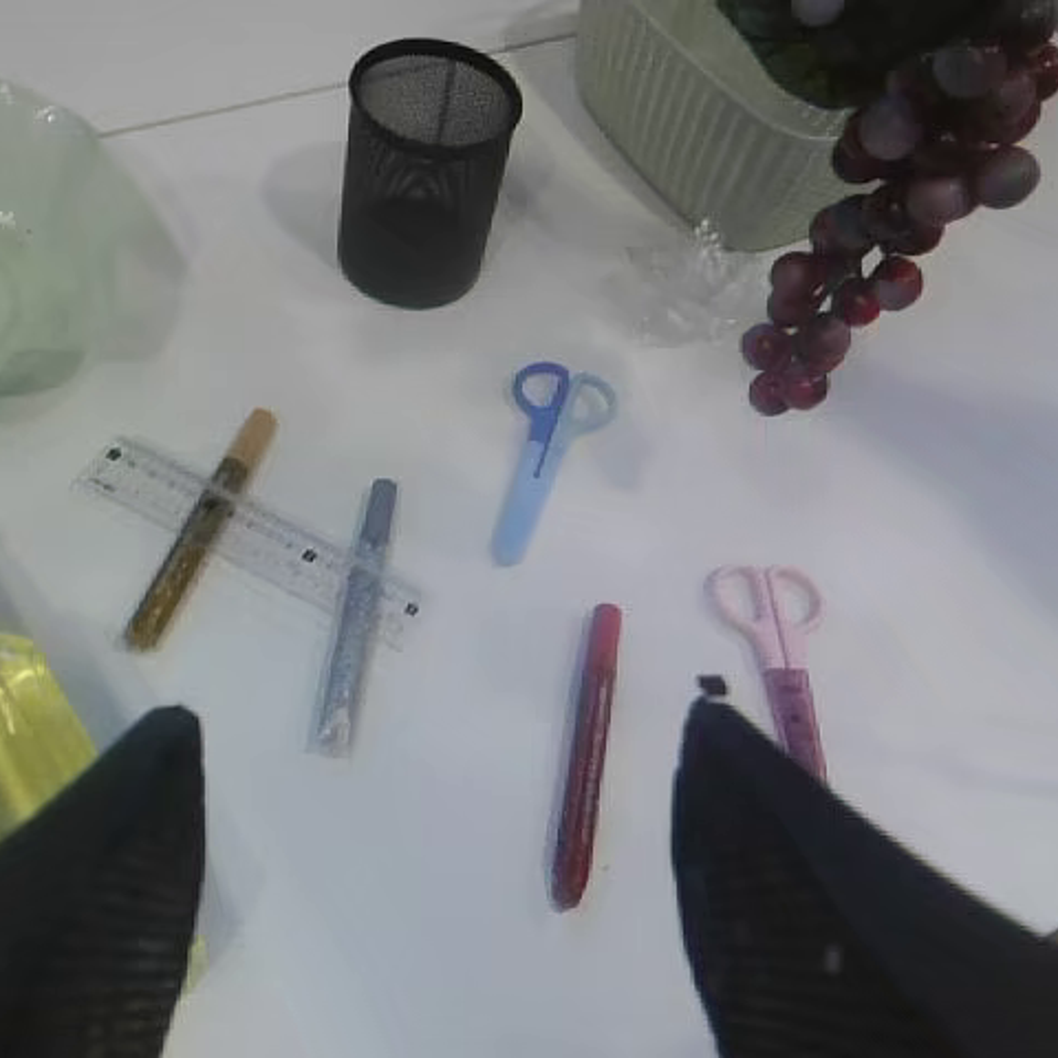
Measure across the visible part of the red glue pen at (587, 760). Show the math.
Physical size ≈ 12.9 cm
Edge pixels: (564, 910), (611, 605)
Size in the image = √((611 - 564)² + (910 - 605)²) = 309 px
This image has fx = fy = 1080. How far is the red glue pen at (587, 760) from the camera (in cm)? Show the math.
Depth = focal length · physical size / size in the image = 1080 · 12.9 / 309 = 45.1 cm
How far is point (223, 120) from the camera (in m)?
0.636
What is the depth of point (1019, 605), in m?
0.520
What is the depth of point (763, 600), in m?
0.496
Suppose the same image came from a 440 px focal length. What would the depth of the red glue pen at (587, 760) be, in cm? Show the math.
Depth = focal length · physical size / size in the image = 440 · 12.9 / 309 = 18.4 cm
